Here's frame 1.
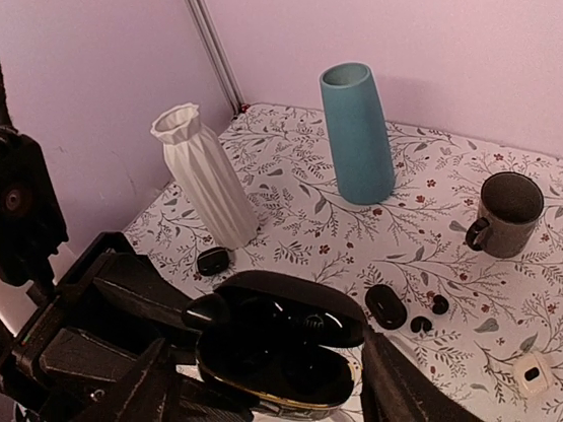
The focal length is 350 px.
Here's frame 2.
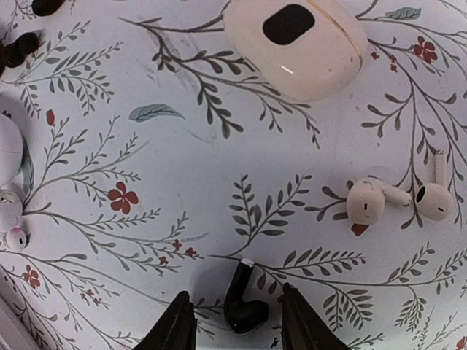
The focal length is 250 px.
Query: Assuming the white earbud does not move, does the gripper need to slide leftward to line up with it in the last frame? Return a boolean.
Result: false
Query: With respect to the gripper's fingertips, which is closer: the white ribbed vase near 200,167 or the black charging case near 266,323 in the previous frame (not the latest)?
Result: the black charging case
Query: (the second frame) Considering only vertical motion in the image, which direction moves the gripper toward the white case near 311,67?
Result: up
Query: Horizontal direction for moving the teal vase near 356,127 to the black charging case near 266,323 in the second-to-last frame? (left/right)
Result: left
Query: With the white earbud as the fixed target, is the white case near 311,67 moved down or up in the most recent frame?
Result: down
